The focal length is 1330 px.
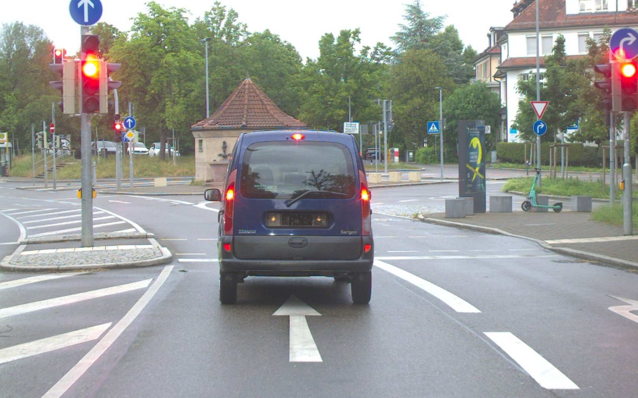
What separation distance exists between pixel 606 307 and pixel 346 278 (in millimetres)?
2814

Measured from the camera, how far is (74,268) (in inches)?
725

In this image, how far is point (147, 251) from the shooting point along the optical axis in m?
20.5

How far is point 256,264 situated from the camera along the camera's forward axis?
43.8 feet

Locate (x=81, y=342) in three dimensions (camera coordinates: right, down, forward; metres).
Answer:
(-2.01, 1.21, 11.23)

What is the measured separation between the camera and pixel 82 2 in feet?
74.1

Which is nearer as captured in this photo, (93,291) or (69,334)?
(69,334)

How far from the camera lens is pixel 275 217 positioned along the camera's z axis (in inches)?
522

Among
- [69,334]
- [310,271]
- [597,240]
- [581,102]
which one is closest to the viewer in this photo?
[69,334]

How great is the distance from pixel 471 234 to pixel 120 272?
10509 mm

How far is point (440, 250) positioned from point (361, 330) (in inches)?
389

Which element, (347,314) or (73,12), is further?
(73,12)

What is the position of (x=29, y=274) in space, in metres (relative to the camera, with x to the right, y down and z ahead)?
(-4.03, 1.04, 18.48)

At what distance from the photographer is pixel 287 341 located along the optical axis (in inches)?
443

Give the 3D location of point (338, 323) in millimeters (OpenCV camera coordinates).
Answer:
(191, 1188, 12755)

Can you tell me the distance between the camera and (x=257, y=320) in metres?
12.9

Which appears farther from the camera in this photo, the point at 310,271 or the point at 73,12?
the point at 73,12

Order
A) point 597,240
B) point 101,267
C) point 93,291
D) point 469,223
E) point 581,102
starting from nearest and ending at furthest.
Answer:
1. point 93,291
2. point 101,267
3. point 597,240
4. point 469,223
5. point 581,102

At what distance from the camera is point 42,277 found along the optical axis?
58.9 feet

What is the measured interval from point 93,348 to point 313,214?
3.35 meters

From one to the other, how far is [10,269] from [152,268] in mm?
2284

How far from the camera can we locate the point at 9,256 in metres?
22.5

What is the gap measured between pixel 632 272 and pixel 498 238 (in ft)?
24.9
